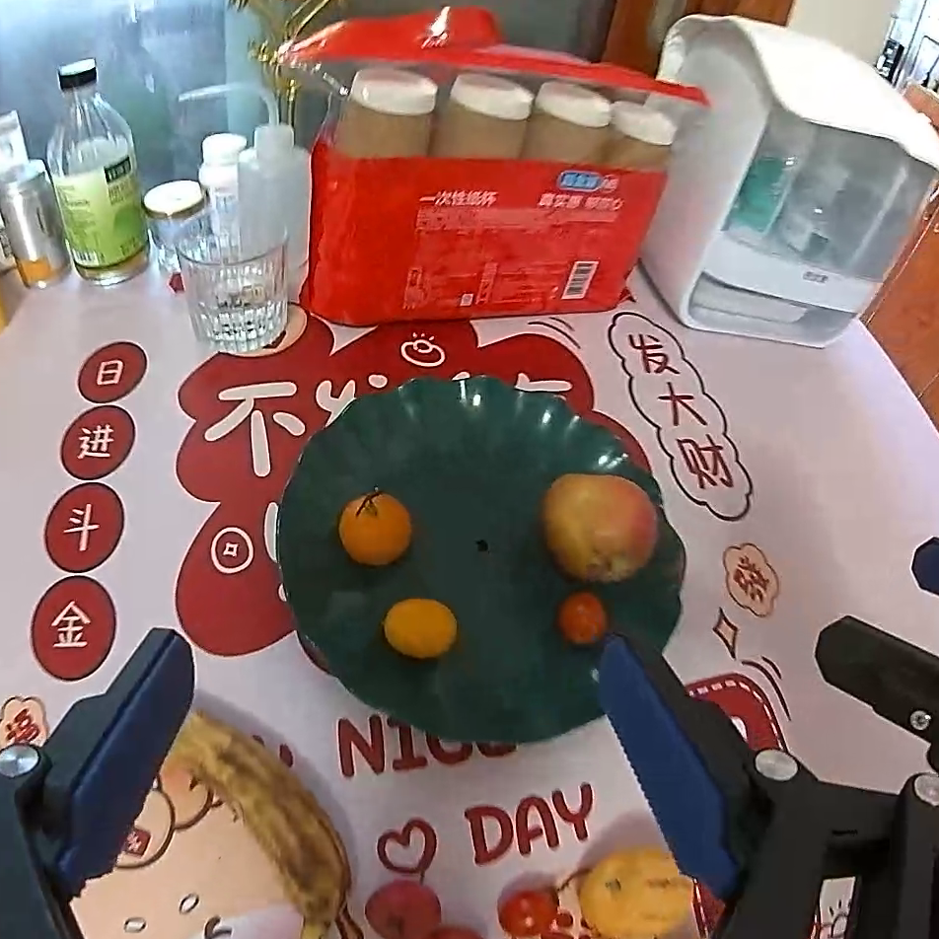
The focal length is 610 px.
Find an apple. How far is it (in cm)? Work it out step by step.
Location: (599, 519)
Edge pixels: (601, 474), (601, 582)
Apparent span = 582 - 474 = 108 px
Physical span ≈ 6.0 cm
Distance from the camera = focal length × physical span / apparent span = 610 × 6.0 / 108 = 33.9 cm
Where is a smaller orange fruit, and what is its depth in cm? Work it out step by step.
Location: (374, 524)
Edge pixels: (359, 496), (391, 561)
Apparent span = √((391 - 359)² + (561 - 496)²) = 72 px
Physical span ≈ 4.0 cm
Distance from the camera = focal length × physical span / apparent span = 610 × 4.0 / 72 = 33.9 cm
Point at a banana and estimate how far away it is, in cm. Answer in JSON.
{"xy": [281, 813], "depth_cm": 23.8}
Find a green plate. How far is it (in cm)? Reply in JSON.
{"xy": [472, 453], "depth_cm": 39.4}
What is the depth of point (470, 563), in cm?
35.1
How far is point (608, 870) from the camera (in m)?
0.232
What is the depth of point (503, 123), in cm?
35.0
